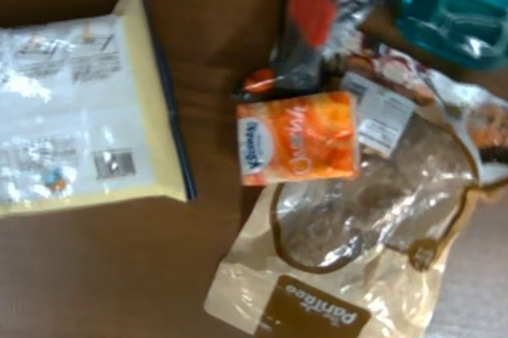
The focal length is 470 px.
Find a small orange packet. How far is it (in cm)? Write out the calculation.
Pixel: (296, 132)
Opposite edges: (240, 143), (355, 134)
Size in pixels = sqrt((355 - 240)^2 + (143 - 134)^2) = 115 px
True size ≈ 7.3 cm
Depth = focal length * true size / size in pixels = 470 * 7.3 / 115 = 29.8 cm
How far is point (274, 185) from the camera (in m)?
0.32
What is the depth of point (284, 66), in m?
0.28
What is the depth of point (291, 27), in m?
0.29
